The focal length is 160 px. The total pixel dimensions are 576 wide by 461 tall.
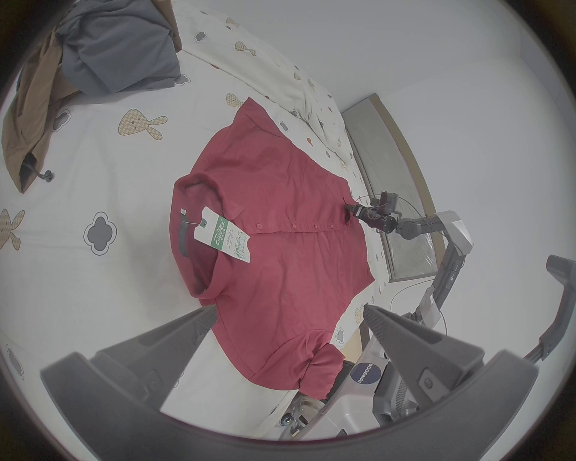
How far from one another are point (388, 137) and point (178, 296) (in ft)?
4.670

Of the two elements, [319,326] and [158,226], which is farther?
[319,326]

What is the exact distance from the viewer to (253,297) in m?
0.223

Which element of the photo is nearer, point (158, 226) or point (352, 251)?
point (158, 226)

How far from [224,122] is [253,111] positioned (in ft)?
0.260

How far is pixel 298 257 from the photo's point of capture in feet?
1.090

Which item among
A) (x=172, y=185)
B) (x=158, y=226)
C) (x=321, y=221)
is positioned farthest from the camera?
(x=321, y=221)

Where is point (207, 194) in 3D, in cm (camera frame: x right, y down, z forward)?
(-12.3, -5.6, 21.9)

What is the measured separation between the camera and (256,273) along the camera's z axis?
0.241 m

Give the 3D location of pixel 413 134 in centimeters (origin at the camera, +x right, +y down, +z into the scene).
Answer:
(97.2, -75.3, 87.3)

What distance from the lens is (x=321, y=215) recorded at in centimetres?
45.3

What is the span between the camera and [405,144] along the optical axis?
87.2 cm

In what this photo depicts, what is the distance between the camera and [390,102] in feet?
3.098

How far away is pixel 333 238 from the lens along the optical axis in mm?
467

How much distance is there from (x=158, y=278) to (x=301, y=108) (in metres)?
0.703

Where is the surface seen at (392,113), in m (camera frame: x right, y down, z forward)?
(0.874, -0.983, 0.949)

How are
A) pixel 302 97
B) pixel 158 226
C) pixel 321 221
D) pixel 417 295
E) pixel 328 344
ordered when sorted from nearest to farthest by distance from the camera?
pixel 158 226
pixel 328 344
pixel 321 221
pixel 302 97
pixel 417 295

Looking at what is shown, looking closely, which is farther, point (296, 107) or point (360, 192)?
point (360, 192)

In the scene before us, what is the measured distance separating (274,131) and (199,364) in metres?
0.424

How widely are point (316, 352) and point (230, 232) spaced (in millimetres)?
297

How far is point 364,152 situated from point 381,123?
280 mm

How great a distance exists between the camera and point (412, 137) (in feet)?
2.900

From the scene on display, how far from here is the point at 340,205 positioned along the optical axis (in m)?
0.578
